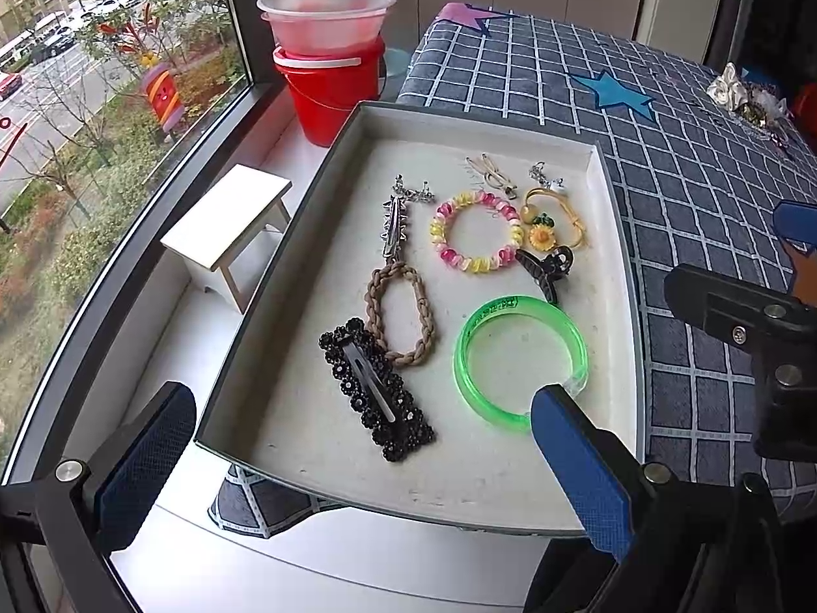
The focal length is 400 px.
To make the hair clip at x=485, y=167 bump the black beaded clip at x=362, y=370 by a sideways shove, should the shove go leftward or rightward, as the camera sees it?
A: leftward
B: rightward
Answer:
A
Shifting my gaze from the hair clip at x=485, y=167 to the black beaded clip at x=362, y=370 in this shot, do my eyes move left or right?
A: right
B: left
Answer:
B
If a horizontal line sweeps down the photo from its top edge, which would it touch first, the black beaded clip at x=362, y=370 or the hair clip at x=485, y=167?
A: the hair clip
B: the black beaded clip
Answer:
A
